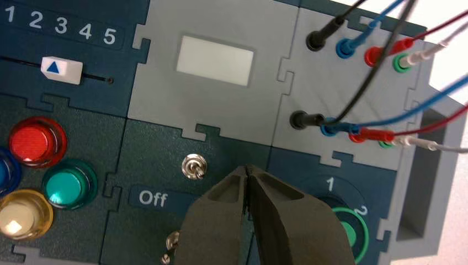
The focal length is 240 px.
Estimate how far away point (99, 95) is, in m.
0.153
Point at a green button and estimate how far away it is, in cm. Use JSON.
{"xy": [68, 185], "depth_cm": 14.5}
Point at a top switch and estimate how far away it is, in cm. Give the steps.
Pixel: (195, 166)
Edge pixels: (192, 179), (195, 153)
Size in the image = √((195 − 192)² + (179 − 153)²) = 26 px
True size ≈ 1.8 cm
Depth = focal length × true size ÷ size in the image = 240 × 1.8 ÷ 26 = 16.6 cm
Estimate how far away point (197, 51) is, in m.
0.159
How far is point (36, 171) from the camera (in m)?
0.151
